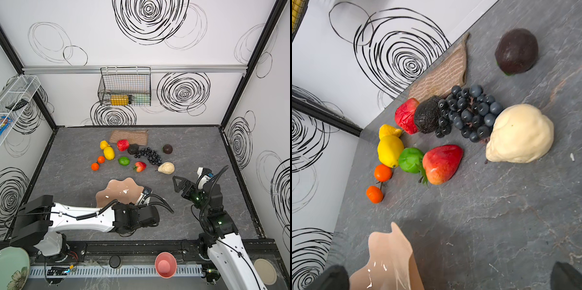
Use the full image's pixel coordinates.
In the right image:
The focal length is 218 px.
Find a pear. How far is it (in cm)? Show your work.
Location: (519, 133)
Endpoints: (492, 131), (554, 135)
Apparent size = √((554 − 492)² + (135 − 131)²) = 62 px
True size ≈ 6.8 cm
Depth = focal length × true size ÷ apparent size = 218 × 6.8 ÷ 62 = 23.9 cm
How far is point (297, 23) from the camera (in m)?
0.400
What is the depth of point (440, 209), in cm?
37.6
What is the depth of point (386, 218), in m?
0.506
